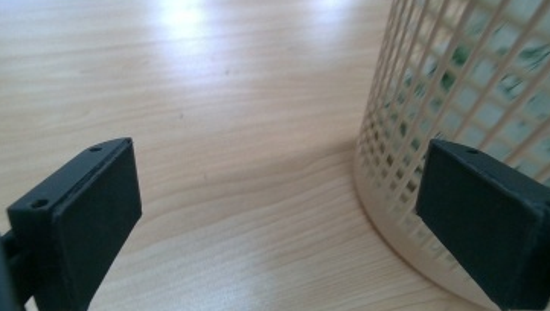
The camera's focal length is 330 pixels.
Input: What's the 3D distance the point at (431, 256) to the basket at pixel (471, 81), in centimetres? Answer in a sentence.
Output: Measured point to point, the point at (431, 256) and the basket at pixel (471, 81) are 10.8 centimetres apart.
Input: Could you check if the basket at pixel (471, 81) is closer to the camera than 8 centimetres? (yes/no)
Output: no
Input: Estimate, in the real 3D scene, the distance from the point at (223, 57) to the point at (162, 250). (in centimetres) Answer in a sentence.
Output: The actual distance between the point at (223, 57) and the point at (162, 250) is close to 22.7 centimetres.
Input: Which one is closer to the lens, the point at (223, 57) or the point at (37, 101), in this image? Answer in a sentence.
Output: The point at (223, 57) and the point at (37, 101) differ in depth, and the closer of them is the point at (37, 101).
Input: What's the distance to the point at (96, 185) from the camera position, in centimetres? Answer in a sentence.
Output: The z-distance from the camera to the point at (96, 185) is 7.8 centimetres.
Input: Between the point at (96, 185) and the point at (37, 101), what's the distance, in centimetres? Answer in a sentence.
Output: The point at (96, 185) and the point at (37, 101) are 26.9 centimetres apart.
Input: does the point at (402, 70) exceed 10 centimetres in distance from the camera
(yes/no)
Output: yes
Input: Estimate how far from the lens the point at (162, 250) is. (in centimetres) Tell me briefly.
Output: The depth of the point at (162, 250) is 20.5 centimetres.
